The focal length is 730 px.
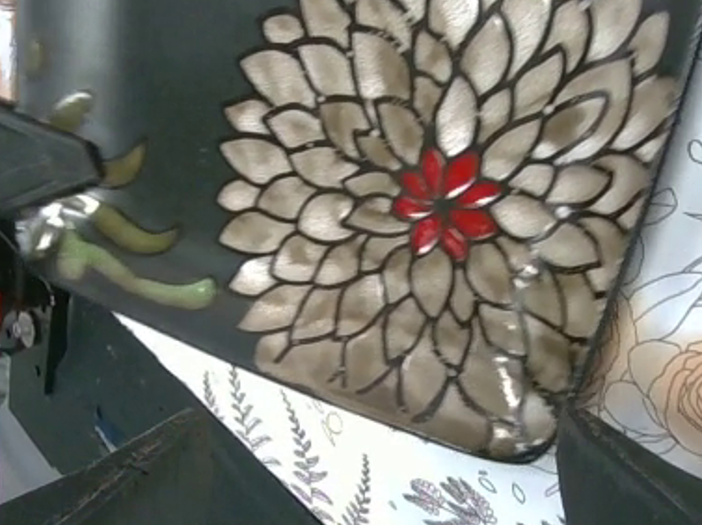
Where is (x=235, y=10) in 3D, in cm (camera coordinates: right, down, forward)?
(-3.2, -6.9, 21.1)

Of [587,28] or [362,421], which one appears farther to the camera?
[362,421]

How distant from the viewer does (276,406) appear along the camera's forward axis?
263mm

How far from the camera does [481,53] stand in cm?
17.6

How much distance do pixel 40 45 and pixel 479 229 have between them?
0.148 m

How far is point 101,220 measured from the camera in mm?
238

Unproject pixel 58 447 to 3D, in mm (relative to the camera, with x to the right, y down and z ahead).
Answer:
(-162, 103, 405)

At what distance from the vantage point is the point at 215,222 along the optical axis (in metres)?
0.226

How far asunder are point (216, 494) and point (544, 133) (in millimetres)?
207

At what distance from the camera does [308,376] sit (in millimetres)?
215

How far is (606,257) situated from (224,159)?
11.5cm

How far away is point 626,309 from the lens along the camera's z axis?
16.7 cm

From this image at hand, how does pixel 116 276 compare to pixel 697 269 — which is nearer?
pixel 697 269

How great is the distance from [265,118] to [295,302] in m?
0.053

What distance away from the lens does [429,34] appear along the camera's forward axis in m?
0.184

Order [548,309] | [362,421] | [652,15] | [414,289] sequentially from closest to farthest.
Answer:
[652,15], [548,309], [414,289], [362,421]

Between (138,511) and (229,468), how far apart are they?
7.60 inches

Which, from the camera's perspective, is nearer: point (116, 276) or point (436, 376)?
point (436, 376)

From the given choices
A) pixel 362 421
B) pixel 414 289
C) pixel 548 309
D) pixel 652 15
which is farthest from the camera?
pixel 362 421

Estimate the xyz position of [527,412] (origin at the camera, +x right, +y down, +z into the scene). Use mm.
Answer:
(44, 37, 178)

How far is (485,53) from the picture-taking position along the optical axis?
0.576ft

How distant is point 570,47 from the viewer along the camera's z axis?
16.3 cm

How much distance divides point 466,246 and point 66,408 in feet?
0.950
